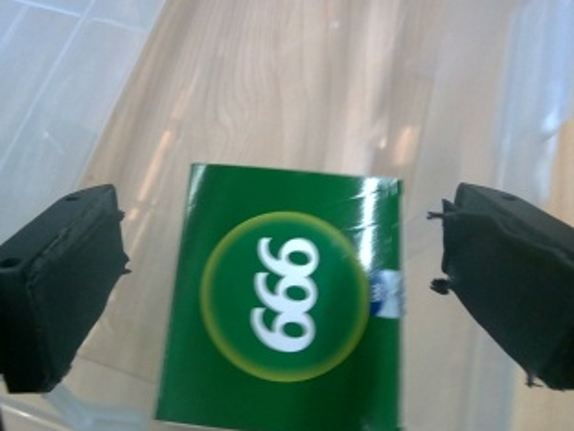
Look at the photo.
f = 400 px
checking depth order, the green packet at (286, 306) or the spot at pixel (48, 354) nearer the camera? The spot at pixel (48, 354) is the nearer one.
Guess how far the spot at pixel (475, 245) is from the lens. Maybe 3.7 inches.
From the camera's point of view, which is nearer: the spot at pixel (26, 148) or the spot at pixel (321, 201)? The spot at pixel (321, 201) is nearer the lens.
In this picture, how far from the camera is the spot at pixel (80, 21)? Somewhere near 10.0 inches.
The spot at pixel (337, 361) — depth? 5.0 inches, roughly.
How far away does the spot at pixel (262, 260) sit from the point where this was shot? I'd estimate 5.3 inches.
